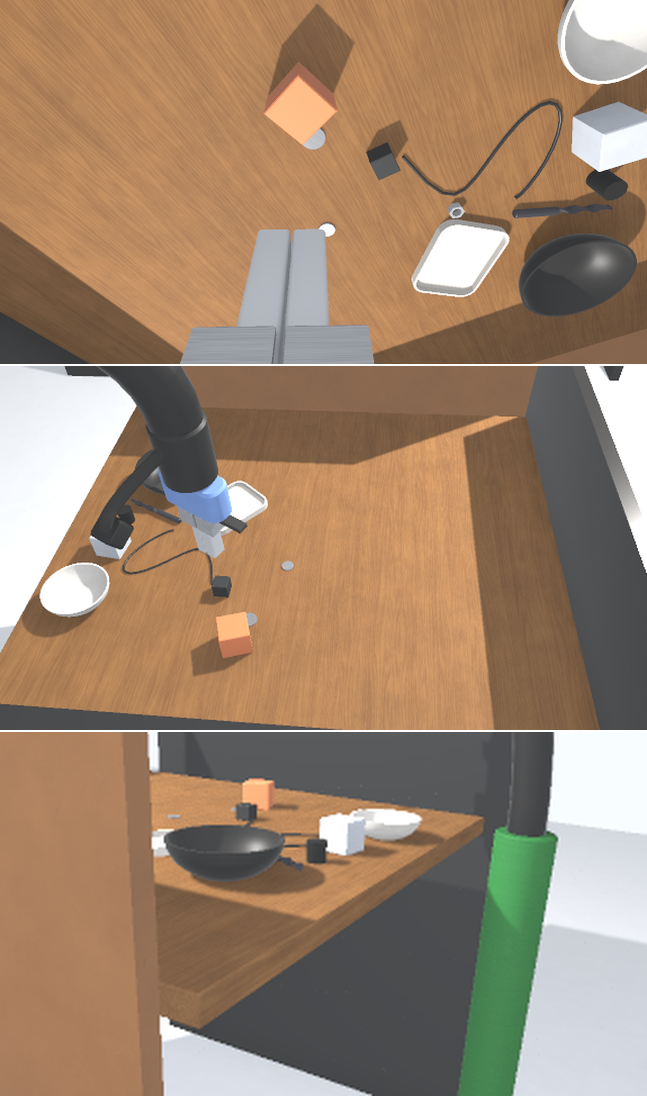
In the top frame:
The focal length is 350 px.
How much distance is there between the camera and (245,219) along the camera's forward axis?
409mm

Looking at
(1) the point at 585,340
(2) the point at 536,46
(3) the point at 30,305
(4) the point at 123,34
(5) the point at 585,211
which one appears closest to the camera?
(4) the point at 123,34

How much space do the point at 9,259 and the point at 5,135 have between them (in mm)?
180

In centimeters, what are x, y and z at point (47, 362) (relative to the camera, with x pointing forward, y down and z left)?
(49.7, 25.8, 39.3)

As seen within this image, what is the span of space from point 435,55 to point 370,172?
0.133m

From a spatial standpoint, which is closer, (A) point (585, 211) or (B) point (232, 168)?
(B) point (232, 168)

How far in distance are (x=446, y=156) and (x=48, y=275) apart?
506mm

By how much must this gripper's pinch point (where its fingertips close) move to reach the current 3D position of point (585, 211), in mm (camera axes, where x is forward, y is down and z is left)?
(281, 10, -338)

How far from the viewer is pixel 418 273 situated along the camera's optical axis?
459 mm

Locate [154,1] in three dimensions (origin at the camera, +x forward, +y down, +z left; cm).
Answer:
(28.3, -14.7, 13.8)

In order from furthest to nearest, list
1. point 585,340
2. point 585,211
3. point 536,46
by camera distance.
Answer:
point 585,340 > point 585,211 > point 536,46

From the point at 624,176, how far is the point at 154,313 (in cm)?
62.5

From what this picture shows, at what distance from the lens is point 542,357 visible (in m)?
0.608

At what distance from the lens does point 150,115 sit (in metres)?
0.334

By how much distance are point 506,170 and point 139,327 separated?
534 mm

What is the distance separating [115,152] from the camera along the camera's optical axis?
13.90 inches

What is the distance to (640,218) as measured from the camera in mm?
442

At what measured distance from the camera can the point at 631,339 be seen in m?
0.618

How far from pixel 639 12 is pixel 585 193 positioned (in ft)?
0.656

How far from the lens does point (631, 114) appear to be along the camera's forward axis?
1.080ft

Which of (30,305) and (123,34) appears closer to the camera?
(123,34)

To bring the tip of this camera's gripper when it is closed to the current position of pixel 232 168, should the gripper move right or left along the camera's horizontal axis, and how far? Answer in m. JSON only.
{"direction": "left", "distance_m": 0.084}

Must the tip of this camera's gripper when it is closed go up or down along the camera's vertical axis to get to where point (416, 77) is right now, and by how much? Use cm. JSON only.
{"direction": "up", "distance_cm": 12.6}

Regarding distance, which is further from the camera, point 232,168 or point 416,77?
point 232,168

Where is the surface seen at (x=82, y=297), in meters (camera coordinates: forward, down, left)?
(0.466, 0.155, 0.323)

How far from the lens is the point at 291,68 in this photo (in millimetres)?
317

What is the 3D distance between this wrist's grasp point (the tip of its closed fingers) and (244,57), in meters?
0.220
